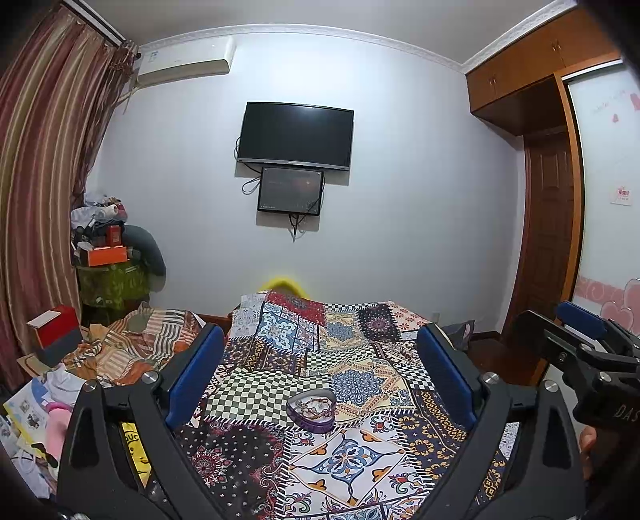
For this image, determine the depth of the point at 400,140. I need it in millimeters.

1570 millimeters

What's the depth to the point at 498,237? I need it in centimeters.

177.6 centimeters

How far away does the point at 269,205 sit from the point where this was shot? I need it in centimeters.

149.9 centimeters

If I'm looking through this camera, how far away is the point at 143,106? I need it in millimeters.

1325 millimeters

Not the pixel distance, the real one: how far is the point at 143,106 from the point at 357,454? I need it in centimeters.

239.3 centimeters

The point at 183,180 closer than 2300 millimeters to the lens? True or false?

True

